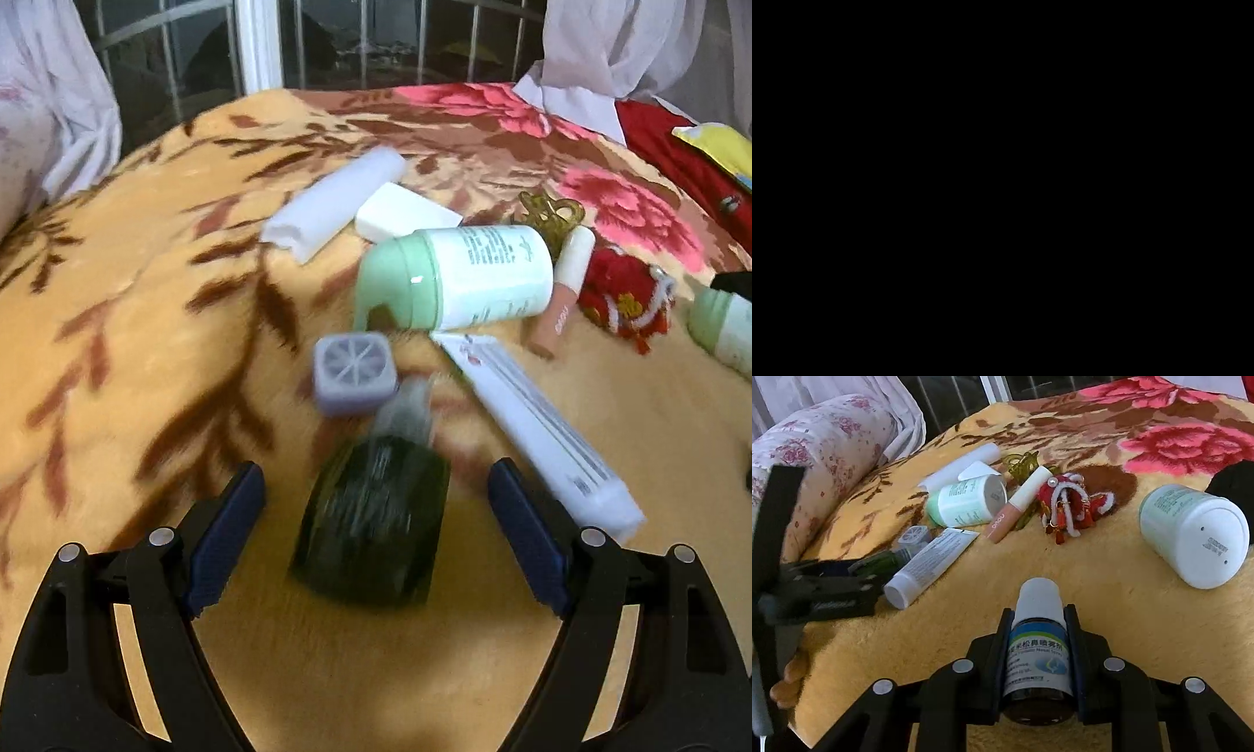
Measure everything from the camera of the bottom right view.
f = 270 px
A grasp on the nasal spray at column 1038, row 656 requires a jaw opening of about 22 millimeters.
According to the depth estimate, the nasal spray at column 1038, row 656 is 83 millimeters from the camera.
